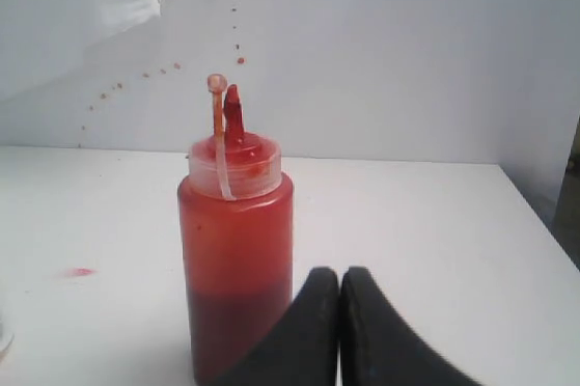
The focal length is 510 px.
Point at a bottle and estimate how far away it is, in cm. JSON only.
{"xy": [236, 192], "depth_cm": 28.7}
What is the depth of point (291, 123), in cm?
71.8
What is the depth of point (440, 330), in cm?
41.9
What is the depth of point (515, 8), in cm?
62.4
